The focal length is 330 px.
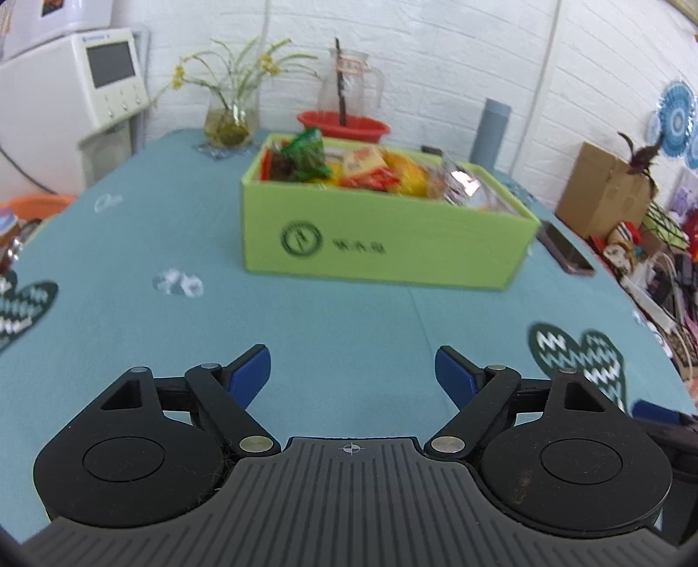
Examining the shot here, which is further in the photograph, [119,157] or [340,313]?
[119,157]

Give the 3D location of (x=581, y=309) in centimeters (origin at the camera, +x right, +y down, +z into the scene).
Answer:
(28.8, 4.6, 34.2)

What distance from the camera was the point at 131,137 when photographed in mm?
622

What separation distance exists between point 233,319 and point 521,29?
852 mm

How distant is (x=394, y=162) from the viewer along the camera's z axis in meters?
0.34

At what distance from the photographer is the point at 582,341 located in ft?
0.96

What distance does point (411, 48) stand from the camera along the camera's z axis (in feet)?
1.93

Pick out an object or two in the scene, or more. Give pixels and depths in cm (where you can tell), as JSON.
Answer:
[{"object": "teal tablecloth", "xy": [306, 322], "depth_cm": 25.9}, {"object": "glass jug", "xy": [350, 82]}, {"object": "lime-green cardboard box", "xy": [384, 244], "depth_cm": 28.6}]

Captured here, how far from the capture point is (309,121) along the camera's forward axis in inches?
21.58

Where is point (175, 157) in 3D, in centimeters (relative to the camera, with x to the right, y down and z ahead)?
(-32.7, -20.9, 49.6)

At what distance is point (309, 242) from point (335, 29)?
56.9 cm

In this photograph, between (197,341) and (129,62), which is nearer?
(197,341)

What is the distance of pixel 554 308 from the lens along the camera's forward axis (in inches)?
13.17

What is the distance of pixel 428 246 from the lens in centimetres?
29.2

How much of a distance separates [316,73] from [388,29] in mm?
189

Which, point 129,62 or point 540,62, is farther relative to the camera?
point 540,62

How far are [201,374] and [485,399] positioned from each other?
0.276 ft

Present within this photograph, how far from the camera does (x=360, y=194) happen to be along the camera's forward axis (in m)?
0.25
